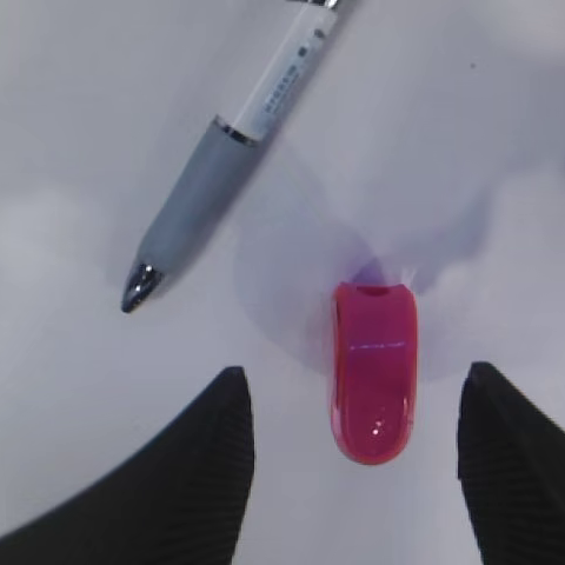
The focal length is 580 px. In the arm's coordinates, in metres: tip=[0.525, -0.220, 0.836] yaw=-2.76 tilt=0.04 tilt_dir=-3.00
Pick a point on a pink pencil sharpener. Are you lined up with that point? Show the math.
Pink pencil sharpener: pixel (374, 370)
Where the gripper would land: (350, 352)
Gap right in the picture: about 0.006 m
Gap up in the picture: about -0.004 m
Picture right, in the arm's axes = (cos(yaw), sin(yaw)) = (cos(-2.76), sin(-2.76)) = (-0.928, -0.372)
Picture up, in the arm's axes = (-sin(yaw), cos(yaw)) = (0.372, -0.928)
Move = gap right * picture right + gap up * picture up = 0.006 * (-0.928, -0.372) + (-0.004) * (0.372, -0.928) = (-0.007, 0.001) m
New position = tip + move = (0.525, -0.220) + (-0.007, 0.001) = (0.518, -0.219) m
Distance to move = sqrt((-0.007)^2 + 0.001^2) = 0.007 m
Lined up (within 0.02 m)? 0.007 < 0.02, so yes
